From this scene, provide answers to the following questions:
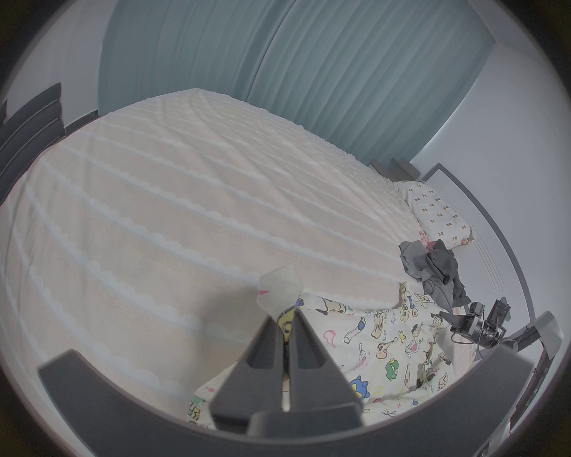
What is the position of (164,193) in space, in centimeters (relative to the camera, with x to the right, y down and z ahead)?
(-20.0, -5.9, 21.5)

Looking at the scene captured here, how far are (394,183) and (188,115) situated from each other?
1.400m

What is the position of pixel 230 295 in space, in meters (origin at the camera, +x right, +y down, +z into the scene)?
(-0.066, 0.083, 0.177)

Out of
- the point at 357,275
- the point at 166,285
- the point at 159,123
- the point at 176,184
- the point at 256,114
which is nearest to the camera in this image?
the point at 166,285

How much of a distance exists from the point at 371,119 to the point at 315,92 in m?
0.541

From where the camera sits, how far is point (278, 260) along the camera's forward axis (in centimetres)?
23.7

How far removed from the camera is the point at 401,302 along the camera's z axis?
0.289 meters

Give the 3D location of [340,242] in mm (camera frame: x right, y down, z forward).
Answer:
(125, 31, 331)

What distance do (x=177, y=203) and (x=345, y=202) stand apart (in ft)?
1.437

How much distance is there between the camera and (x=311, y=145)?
69.5 cm

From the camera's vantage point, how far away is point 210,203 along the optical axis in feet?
0.807

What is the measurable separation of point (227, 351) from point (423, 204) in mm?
1303

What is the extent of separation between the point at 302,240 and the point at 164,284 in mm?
225

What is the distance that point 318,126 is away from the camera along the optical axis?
3.693 ft

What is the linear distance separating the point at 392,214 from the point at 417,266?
304mm

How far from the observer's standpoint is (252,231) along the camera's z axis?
0.249 meters

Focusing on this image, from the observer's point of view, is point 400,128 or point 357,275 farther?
point 400,128

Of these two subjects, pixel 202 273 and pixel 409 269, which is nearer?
pixel 202 273

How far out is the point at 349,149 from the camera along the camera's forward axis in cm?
127.3

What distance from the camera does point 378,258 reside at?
1.189ft

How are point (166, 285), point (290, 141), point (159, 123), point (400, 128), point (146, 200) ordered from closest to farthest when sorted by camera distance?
point (166, 285), point (146, 200), point (159, 123), point (290, 141), point (400, 128)

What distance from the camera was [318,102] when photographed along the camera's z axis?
975 millimetres

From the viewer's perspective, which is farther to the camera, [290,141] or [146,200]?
[290,141]
